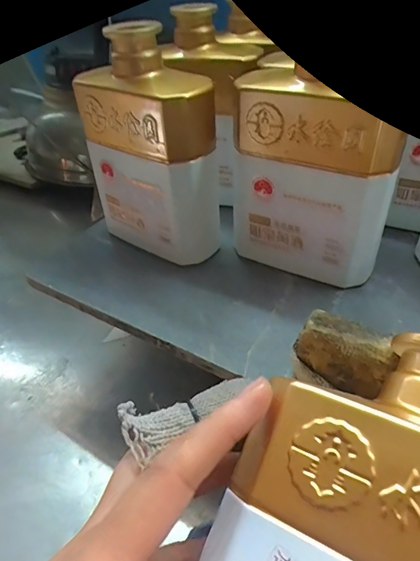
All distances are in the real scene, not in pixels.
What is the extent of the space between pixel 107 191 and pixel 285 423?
10.42 inches

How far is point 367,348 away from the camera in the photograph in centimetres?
17.7

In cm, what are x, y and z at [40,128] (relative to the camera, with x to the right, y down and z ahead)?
(-26.2, -23.4, 64.5)

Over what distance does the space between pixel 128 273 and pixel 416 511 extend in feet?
0.897

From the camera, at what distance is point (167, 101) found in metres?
0.261

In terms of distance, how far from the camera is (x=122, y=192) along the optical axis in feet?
1.118

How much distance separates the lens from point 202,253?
35.0cm

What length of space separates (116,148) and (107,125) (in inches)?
0.71

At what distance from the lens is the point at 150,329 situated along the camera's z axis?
296mm

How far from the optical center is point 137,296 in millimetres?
332

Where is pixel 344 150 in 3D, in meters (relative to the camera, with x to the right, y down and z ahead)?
(0.082, -0.079, 0.255)

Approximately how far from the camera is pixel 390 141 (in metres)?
0.245

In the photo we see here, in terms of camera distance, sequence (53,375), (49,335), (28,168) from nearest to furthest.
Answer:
(53,375), (49,335), (28,168)

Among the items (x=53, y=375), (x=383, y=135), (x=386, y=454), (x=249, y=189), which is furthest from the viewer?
(x=53, y=375)

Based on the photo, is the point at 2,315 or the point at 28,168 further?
the point at 28,168

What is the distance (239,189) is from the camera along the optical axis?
32.1 cm

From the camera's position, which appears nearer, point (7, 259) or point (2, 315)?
point (2, 315)

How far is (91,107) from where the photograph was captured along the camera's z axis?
0.989 feet

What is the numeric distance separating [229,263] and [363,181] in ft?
0.426

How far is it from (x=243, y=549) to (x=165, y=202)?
0.236 metres

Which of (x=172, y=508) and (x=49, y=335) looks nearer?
(x=172, y=508)

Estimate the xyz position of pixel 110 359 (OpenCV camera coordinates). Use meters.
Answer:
(-0.105, 0.083, 0.438)

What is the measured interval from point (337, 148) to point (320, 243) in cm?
7.1
